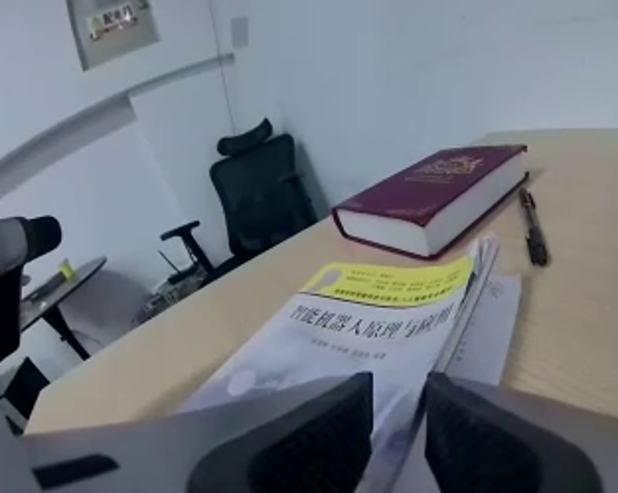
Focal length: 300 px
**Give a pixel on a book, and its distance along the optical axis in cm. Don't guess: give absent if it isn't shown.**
(364, 308), 22 cm

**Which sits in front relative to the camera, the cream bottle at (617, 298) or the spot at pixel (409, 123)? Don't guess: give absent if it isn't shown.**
absent

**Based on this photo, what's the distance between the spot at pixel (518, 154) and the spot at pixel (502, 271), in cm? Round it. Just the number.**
19

